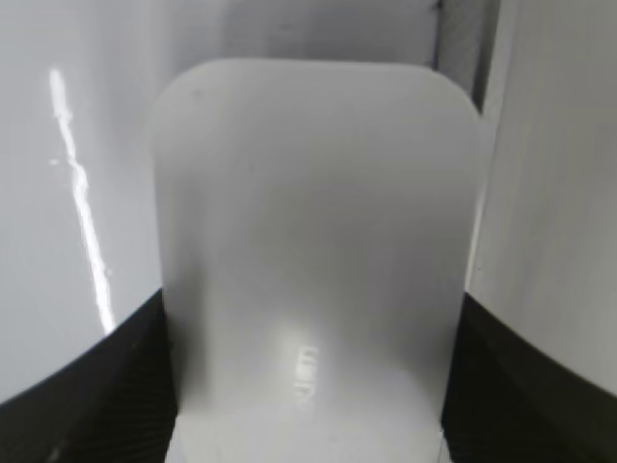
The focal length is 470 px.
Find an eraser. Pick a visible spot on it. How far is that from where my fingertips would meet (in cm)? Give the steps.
Where the fingertips would meet: at (306, 313), depth ≈ 12.1 cm
Eraser: at (314, 211), depth ≈ 9.2 cm
Ahead = object depth − fingertip depth = 9.2 − 12.1 = -2.9 cm
Right of the fingertips ≈ 0.2 cm
Down from the fingertips ≈ -2.6 cm
Total distance = √(ahead² + right² + down²) = √((-2.9)² + 0.2² + (-2.6)²) = 3.9 cm
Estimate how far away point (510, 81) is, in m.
0.127
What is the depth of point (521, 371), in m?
0.077
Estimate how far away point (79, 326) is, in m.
0.172
